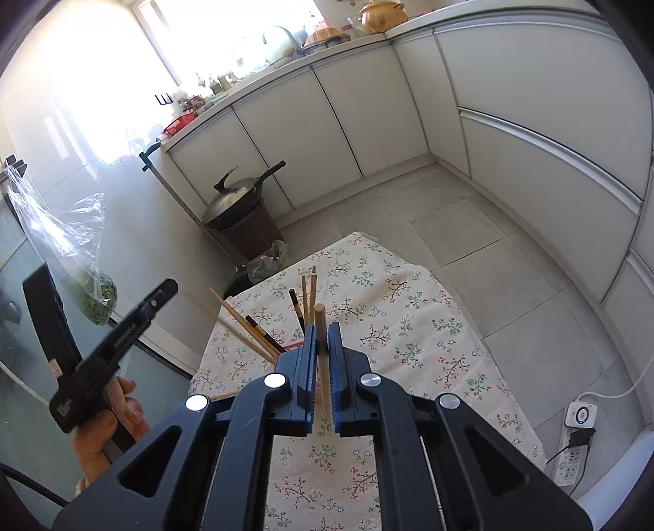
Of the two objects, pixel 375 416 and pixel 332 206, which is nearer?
pixel 375 416

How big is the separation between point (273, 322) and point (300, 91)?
3.247 ft

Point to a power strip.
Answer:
(574,454)

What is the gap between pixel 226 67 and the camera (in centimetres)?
117.7

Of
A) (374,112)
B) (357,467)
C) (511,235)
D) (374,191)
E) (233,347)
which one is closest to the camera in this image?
(357,467)

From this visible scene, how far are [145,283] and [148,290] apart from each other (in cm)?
2.5

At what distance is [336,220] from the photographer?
125.6cm

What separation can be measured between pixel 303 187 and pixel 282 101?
464mm

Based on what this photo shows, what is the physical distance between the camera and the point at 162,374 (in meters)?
0.507

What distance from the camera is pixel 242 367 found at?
514mm

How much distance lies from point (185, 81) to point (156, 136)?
28.13 inches

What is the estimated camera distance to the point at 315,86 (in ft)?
2.993

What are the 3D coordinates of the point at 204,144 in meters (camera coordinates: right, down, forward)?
(-0.575, -0.607, 1.011)

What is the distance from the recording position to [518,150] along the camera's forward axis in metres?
0.503

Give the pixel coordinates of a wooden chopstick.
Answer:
[322, 347]

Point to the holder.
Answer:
(295, 344)

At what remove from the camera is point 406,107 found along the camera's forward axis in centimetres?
100.5

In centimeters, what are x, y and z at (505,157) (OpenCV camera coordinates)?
(57.5, -35.7, 57.9)

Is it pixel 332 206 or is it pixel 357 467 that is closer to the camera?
pixel 357 467

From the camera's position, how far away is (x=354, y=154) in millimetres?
1162
